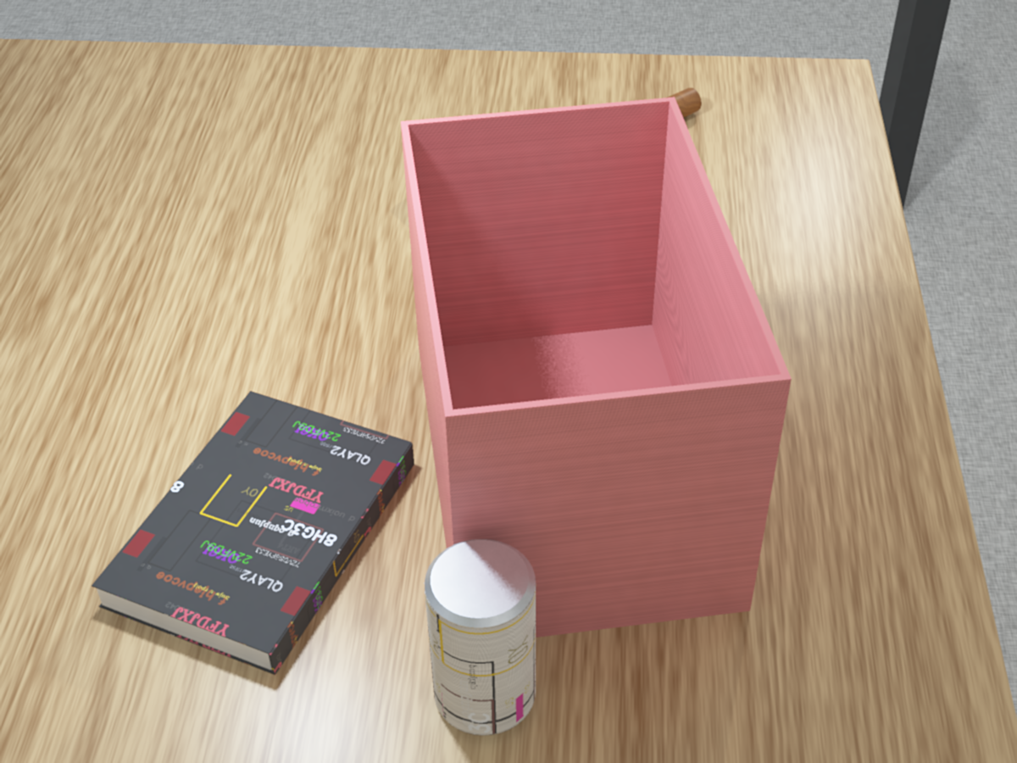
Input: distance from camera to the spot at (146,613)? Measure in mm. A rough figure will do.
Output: 940 millimetres
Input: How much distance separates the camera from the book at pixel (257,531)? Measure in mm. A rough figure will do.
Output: 975 millimetres
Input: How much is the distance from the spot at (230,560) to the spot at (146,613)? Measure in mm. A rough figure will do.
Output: 65 millimetres
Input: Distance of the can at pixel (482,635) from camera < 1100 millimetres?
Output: yes
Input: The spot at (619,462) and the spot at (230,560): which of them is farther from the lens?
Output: the spot at (230,560)
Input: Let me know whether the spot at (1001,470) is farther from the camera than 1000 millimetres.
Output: yes
